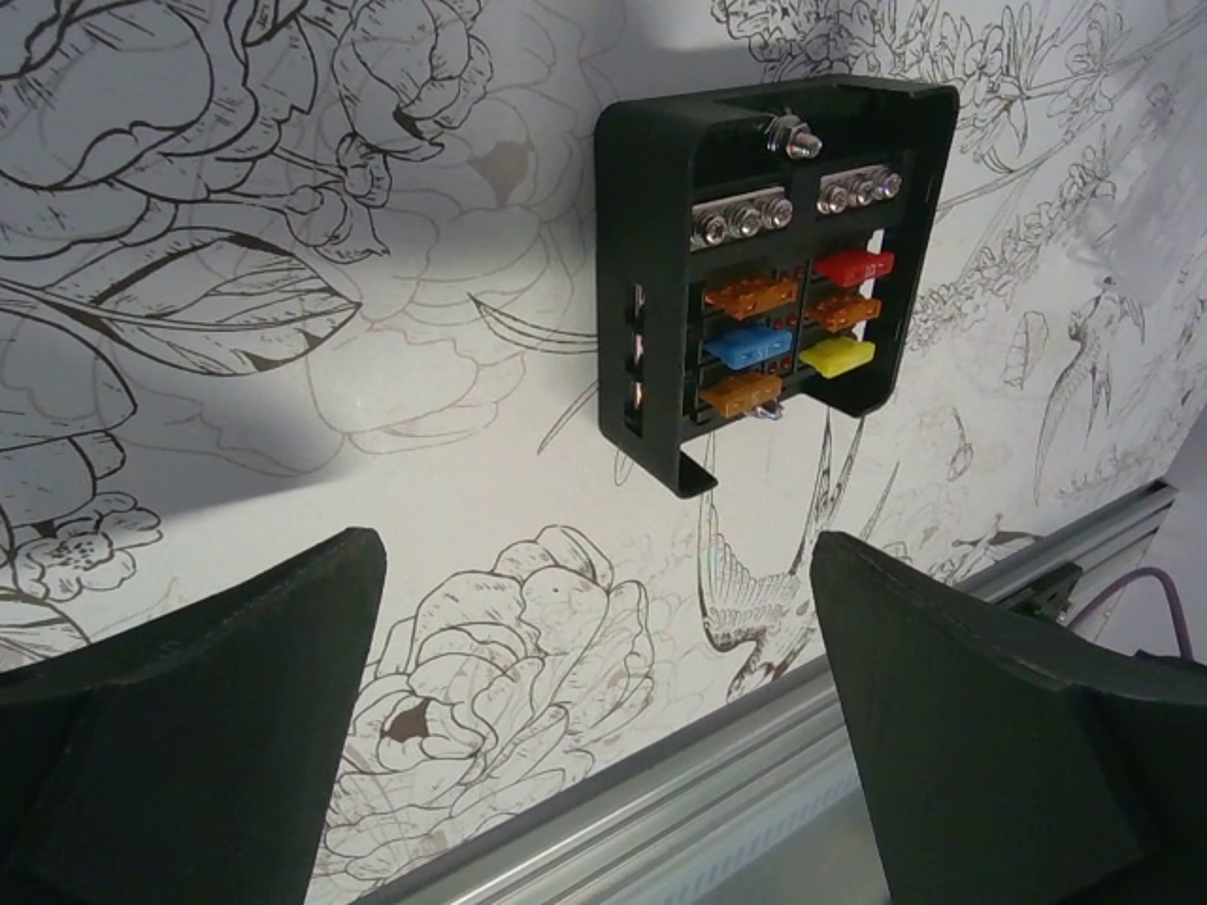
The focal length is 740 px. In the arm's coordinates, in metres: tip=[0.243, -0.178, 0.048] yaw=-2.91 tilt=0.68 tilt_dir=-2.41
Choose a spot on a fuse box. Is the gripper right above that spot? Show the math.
Fuse box: pixel (764, 212)
Where the gripper would land: (471, 447)
Error right in the picture ≈ 0.065 m
Error up in the picture ≈ 0.053 m
Picture right, in the arm's axes = (cos(yaw), sin(yaw)) = (cos(-2.91), sin(-2.91)) = (-0.973, -0.230)
Picture up, in the arm's axes = (-sin(yaw), cos(yaw)) = (0.230, -0.973)
Move = error right × picture right + error up × picture up = 0.065 × (-0.973, -0.230) + 0.053 × (0.230, -0.973) = (-0.051, -0.067) m
Goal = tip + move = (0.243, -0.178) + (-0.051, -0.067) = (0.192, -0.245) m
Distance to move = √((-0.051)² + (-0.067)²) = 0.084 m
Lined up (within 0.02 m)? 0.084 ≥ 0.02, so no
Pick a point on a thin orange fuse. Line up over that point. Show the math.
Thin orange fuse: pixel (836, 312)
Where the gripper would land: (471, 447)
Error right in the picture ≈ 0.089 m
Error up in the picture ≈ 0.024 m
Picture right, in the arm's axes = (cos(yaw), sin(yaw)) = (cos(-2.91), sin(-2.91)) = (-0.973, -0.230)
Picture up, in the arm's axes = (-sin(yaw), cos(yaw)) = (0.230, -0.973)
Move = error right × picture right + error up × picture up = 0.089 × (-0.973, -0.230) + 0.024 × (0.230, -0.973) = (-0.081, -0.044) m
Goal = tip + move = (0.243, -0.178) + (-0.081, -0.044) = (0.162, -0.222) m
Distance to move = √((-0.081)² + (-0.044)²) = 0.092 m
Lined up to begin with (within 0.02 m)? 0.092 ≥ 0.02, so no
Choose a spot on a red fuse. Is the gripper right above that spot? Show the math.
Red fuse: pixel (849, 268)
Where the gripper would land: (471, 447)
Error right in the picture ≈ 0.090 m
Error up in the picture ≈ 0.036 m
Picture right, in the arm's axes = (cos(yaw), sin(yaw)) = (cos(-2.91), sin(-2.91)) = (-0.973, -0.230)
Picture up, in the arm's axes = (-sin(yaw), cos(yaw)) = (0.230, -0.973)
Move = error right × picture right + error up × picture up = 0.090 × (-0.973, -0.230) + 0.036 × (0.230, -0.973) = (-0.079, -0.056) m
Goal = tip + move = (0.243, -0.178) + (-0.079, -0.056) = (0.164, -0.234) m
Distance to move = √((-0.079)² + (-0.056)²) = 0.097 m
Lined up (within 0.02 m)? 0.097 ≥ 0.02, so no
